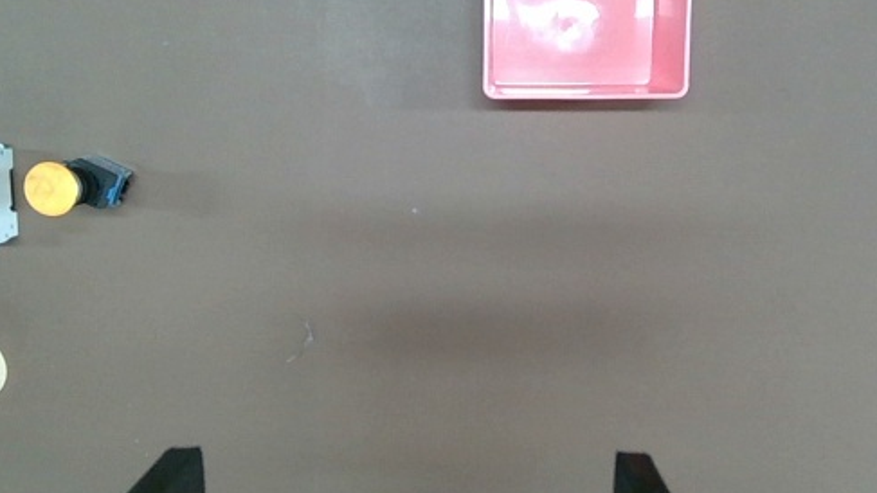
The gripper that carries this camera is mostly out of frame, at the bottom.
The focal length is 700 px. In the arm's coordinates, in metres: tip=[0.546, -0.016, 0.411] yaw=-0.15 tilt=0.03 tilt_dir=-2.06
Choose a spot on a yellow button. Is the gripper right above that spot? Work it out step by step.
Yellow button: at (51, 182)
Where the gripper would land: (449, 216)
Offset right in the picture: about -0.281 m
Offset up in the picture: about 0.040 m
Picture right, in the arm's axes = (cos(yaw), sin(yaw)) = (cos(-0.15), sin(-0.15)) = (0.989, -0.149)
Picture up, in the arm's axes = (-sin(yaw), cos(yaw)) = (0.149, 0.989)
Move = offset right * picture right + offset up * picture up = -0.281 * (0.989, -0.149) + 0.040 * (0.149, 0.989) = (-0.272, 0.081) m
New position = tip + move = (0.546, -0.016) + (-0.272, 0.081) = (0.274, 0.065) m
Distance to move = sqrt((-0.272)^2 + 0.081^2) = 0.284 m
Lined up (within 0.02 m)? 0.284 >= 0.02, so no
